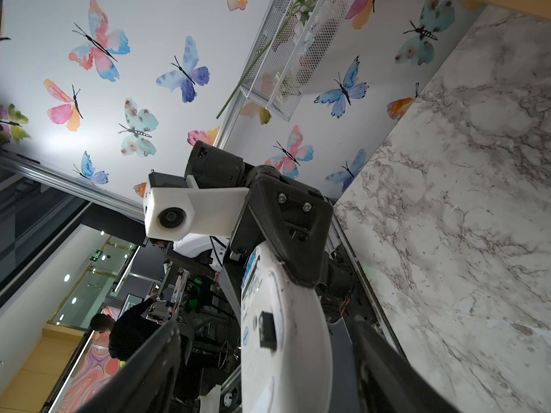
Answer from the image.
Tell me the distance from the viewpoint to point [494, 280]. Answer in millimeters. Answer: 338
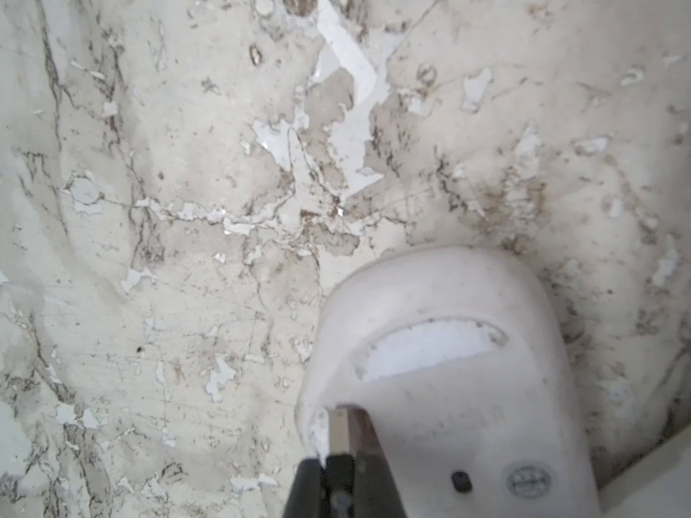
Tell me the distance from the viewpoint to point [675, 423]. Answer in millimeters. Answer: 126
